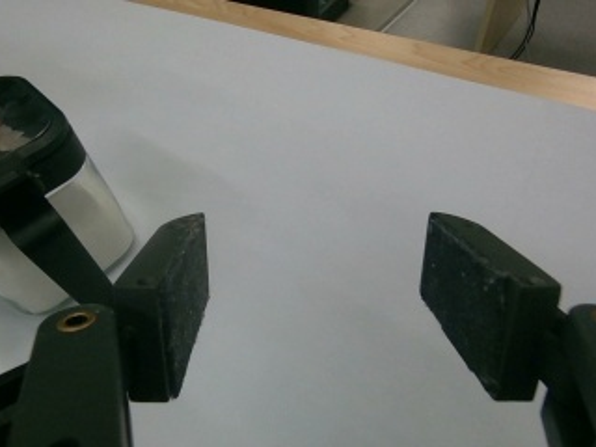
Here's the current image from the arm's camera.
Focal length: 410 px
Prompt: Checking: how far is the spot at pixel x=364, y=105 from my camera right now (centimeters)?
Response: 29.6

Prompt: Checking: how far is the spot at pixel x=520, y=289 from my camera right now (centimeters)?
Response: 6.9

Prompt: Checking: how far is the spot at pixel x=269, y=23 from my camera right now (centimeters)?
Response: 43.3

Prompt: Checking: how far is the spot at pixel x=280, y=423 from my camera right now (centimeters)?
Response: 16.5

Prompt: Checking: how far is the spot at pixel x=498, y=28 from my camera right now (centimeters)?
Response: 149.0

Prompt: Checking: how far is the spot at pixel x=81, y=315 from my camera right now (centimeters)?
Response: 6.6

